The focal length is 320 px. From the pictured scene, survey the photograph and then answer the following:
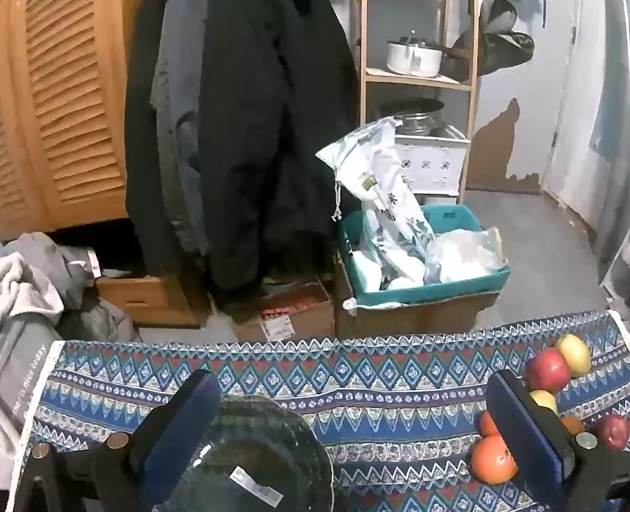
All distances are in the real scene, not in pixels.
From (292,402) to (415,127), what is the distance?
0.759 m

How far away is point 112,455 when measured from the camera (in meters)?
0.057

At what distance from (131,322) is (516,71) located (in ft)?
6.573

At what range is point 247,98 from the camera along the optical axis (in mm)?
499

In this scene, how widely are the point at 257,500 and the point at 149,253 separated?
554mm

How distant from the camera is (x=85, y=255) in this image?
2.703 ft

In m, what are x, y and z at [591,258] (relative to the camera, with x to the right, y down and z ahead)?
(1.341, -0.017, 1.154)

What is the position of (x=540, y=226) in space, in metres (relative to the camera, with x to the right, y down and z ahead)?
(1.150, -0.176, 1.368)

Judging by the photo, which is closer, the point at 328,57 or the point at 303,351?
the point at 303,351

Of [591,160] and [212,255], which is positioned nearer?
[212,255]

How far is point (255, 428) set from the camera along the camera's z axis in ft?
1.209

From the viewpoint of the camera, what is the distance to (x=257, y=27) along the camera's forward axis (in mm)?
464

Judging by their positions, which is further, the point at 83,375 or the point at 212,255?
the point at 212,255

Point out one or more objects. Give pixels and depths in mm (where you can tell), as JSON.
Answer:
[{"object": "teal crate", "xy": [422, 260], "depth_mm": 664}, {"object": "patterned blue tablecloth", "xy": [396, 413], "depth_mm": 379}, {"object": "fruit", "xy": [548, 371], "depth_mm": 347}, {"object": "wooden shelf", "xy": [416, 80], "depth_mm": 677}, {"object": "clear glass bowl", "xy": [243, 487]}]

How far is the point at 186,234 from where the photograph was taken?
0.641 m

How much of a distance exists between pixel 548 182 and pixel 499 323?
1.239 m

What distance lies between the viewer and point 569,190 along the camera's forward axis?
4.660 ft

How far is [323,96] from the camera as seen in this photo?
58.3 cm
